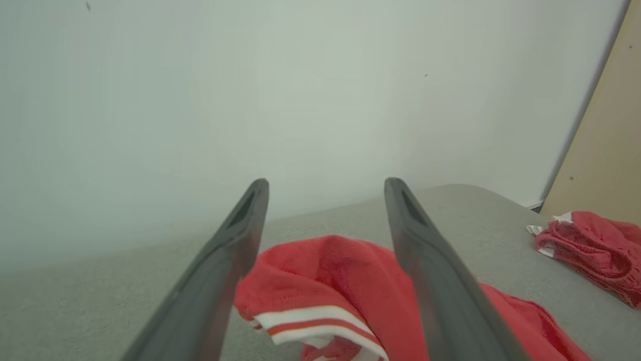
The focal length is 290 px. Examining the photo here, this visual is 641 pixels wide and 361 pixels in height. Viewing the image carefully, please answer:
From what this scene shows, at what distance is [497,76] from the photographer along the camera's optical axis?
2.422 ft

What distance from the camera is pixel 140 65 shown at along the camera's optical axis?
382mm

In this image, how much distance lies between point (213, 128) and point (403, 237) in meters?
0.436

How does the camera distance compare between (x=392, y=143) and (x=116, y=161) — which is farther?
(x=392, y=143)

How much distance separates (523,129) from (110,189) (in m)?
1.089

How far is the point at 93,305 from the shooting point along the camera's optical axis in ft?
0.774

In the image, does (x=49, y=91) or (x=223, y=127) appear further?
(x=223, y=127)

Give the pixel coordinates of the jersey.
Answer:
[336,274]

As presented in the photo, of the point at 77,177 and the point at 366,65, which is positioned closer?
the point at 77,177

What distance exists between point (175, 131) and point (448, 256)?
45.1cm

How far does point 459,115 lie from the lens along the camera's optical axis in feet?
2.377

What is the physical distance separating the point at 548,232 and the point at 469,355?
463 mm

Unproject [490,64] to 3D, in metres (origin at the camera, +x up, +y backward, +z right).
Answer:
(0.292, -0.707, 0.429)

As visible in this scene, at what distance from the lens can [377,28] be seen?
0.526 meters

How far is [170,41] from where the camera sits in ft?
1.271

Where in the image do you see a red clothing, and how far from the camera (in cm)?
[610,253], 34.3 cm

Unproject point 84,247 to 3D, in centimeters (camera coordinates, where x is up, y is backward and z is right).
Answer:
(-10.2, -43.0, -36.1)

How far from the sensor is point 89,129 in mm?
382

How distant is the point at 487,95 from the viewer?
747 millimetres
